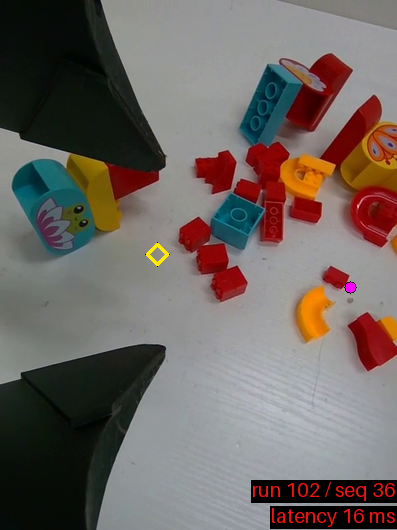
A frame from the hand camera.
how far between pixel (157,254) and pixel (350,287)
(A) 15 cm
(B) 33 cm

A

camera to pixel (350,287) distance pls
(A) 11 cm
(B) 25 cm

B

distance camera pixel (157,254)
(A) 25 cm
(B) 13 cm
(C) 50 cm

A

